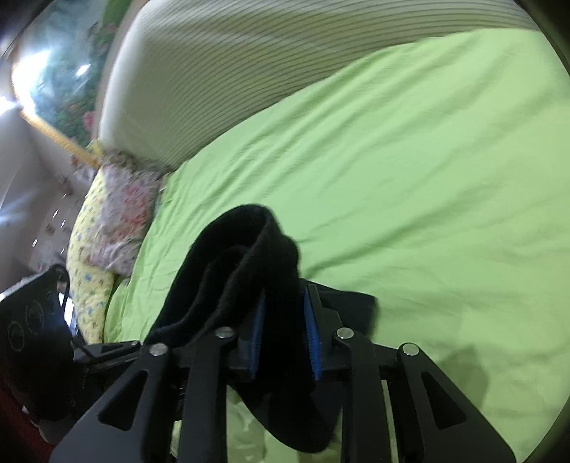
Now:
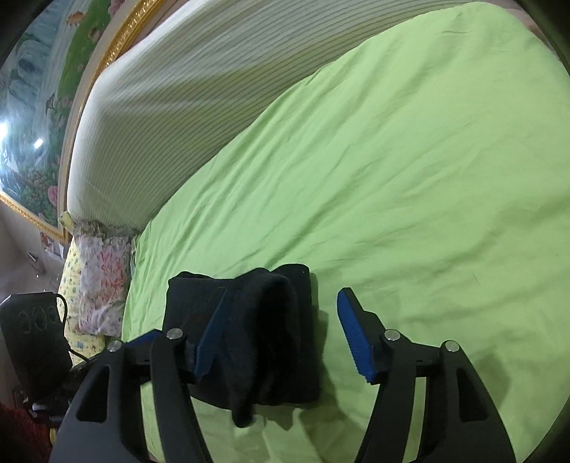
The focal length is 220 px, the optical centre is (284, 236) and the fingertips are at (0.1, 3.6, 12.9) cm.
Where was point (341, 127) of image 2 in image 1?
[448, 119]
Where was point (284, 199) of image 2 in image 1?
[360, 185]
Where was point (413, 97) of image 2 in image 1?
[535, 119]
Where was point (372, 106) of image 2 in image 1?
[488, 109]
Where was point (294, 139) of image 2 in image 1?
[384, 110]
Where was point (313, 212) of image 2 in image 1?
[399, 222]
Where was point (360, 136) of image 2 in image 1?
[473, 141]
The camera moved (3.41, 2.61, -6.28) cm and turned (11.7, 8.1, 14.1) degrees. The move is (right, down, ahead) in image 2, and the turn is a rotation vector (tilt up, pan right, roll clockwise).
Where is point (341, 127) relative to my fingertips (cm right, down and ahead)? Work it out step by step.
In image 1: (448, 119)
Lens distortion: too large to triangulate
Depth ≈ 24.5 cm
Right of the camera ≈ 7.1 cm
Down from the camera ≈ -13.6 cm
From the fingertips = (right, down, depth) - fingertips = (7.1, -13.6, 24.5) - (0.1, 3.6, 12.9) = (7.0, -17.2, 11.6) cm
Would closing now pinch that exact spot? no
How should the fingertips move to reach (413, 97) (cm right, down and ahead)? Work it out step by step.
In image 1: (535, 119)
Lens distortion: too large to triangulate
Depth ≈ 18.8 cm
Right of the camera ≈ 15.2 cm
Down from the camera ≈ -16.5 cm
From the fingertips = (right, down, depth) - fingertips = (15.2, -16.5, 18.8) - (0.1, 3.6, 12.9) = (15.1, -20.1, 5.9) cm
Would closing now pinch that exact spot? no
